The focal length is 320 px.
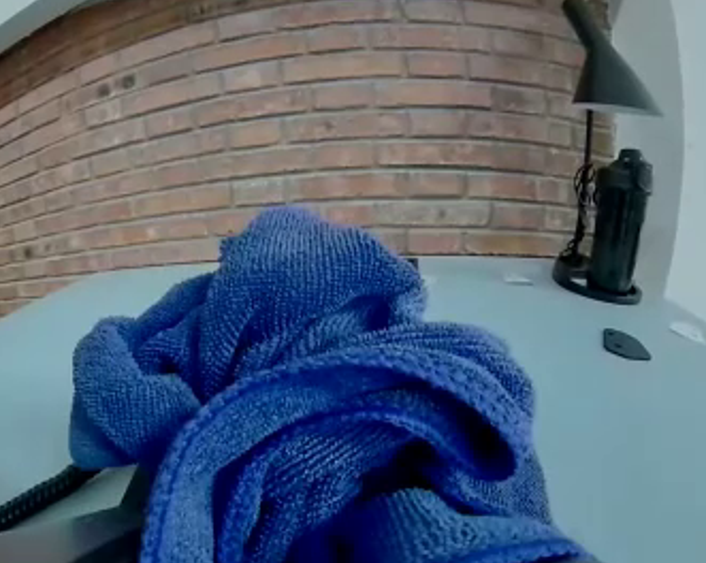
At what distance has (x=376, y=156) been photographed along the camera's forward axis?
64.6 cm

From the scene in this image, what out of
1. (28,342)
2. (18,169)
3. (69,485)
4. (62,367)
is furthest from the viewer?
(18,169)

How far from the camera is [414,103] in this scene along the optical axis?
618mm

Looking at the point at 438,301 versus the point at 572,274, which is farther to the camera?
the point at 572,274

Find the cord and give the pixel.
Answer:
(22, 508)

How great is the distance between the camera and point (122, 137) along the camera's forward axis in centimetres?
61.6

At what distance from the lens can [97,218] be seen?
66.3cm

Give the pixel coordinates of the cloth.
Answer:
(308, 427)

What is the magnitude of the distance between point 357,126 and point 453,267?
329 mm

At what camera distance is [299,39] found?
57.8cm

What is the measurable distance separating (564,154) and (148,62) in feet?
2.999

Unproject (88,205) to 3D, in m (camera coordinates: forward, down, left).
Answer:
(0.654, -0.219, 0.660)

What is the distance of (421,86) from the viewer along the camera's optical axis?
0.609 m

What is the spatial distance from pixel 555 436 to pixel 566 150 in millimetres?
666

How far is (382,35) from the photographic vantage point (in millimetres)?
580

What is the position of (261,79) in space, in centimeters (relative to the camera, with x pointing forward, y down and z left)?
(59.8, -41.7, 16.9)

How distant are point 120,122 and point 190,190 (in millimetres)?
253

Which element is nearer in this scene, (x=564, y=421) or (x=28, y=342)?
(x=564, y=421)

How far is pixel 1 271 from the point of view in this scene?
687 mm
